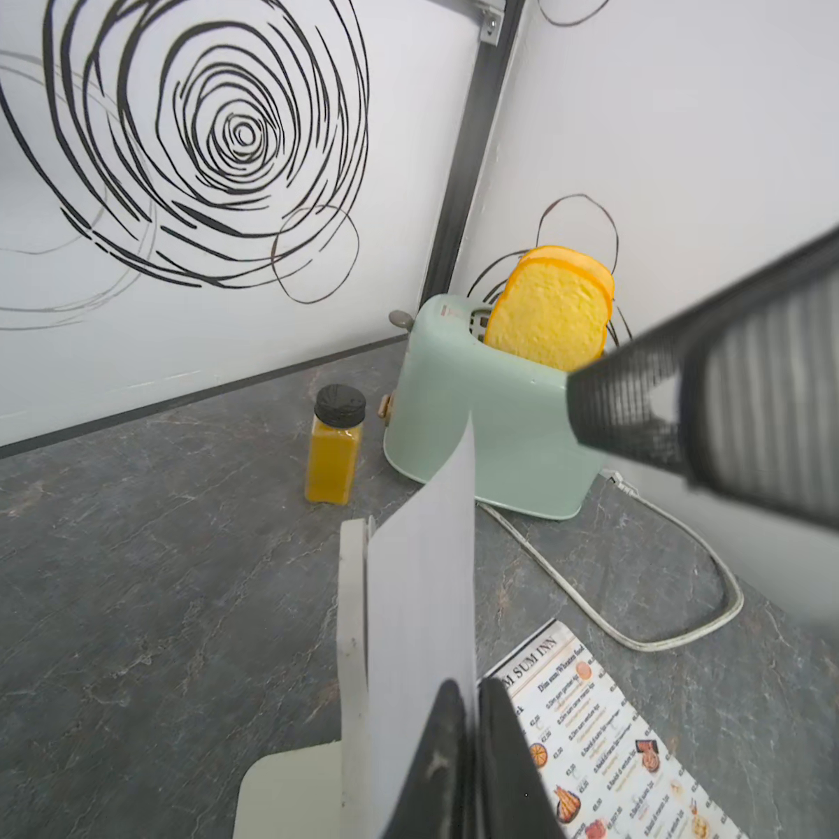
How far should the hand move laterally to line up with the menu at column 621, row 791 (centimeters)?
right by 11.0 cm
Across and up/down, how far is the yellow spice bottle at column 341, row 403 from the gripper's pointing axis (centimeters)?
left by 10.9 cm / down by 7.9 cm
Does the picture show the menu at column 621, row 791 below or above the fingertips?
below
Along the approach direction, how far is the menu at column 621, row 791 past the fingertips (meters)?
0.128 m
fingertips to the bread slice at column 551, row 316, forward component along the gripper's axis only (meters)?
0.356 m
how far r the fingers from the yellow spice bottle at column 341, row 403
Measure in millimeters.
332 mm
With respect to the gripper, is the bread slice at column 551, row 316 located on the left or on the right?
right
